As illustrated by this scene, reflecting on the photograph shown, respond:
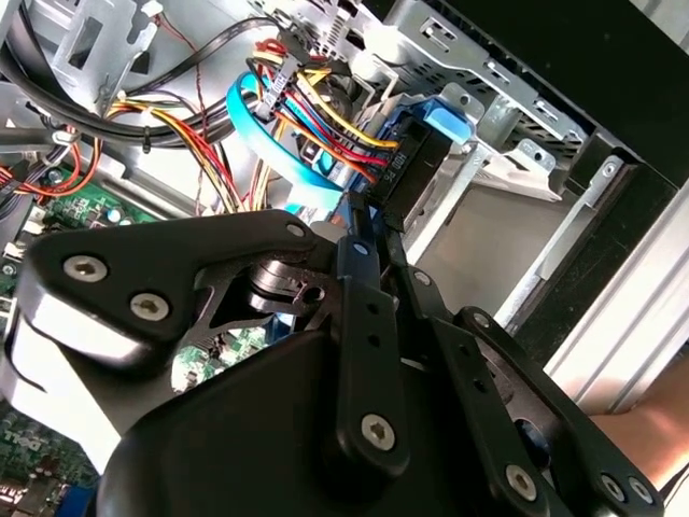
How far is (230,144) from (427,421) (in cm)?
25.3

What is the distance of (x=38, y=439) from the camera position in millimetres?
318

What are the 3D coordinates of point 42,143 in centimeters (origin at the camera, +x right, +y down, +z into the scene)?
(-17.1, -6.4, 24.1)

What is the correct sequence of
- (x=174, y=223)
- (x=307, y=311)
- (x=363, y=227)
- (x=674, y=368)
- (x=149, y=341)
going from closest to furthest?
(x=149, y=341) < (x=174, y=223) < (x=307, y=311) < (x=363, y=227) < (x=674, y=368)

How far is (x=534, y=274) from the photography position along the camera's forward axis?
0.164 m

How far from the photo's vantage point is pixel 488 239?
23.8 centimetres

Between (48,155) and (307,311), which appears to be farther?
(48,155)

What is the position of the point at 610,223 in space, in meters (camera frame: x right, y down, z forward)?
(0.098, -0.012, 0.154)

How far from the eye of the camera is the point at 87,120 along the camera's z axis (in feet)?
0.687

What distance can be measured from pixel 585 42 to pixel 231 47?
21.6cm

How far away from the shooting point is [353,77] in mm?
246

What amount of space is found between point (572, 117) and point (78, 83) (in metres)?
0.237

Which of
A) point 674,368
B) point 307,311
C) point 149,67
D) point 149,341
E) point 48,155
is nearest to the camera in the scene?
point 149,341

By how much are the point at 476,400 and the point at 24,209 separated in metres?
0.306

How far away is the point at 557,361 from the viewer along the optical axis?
376mm

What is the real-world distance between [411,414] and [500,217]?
7.06 inches

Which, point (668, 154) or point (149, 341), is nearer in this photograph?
point (149, 341)

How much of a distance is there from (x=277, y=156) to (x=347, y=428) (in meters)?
0.125

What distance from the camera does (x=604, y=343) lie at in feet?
1.230

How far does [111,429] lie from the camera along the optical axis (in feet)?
0.202

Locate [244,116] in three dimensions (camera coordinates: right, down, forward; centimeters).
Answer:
(-3.7, -5.2, 16.0)

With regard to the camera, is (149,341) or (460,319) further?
(460,319)

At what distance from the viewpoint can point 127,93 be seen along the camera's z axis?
0.276 meters
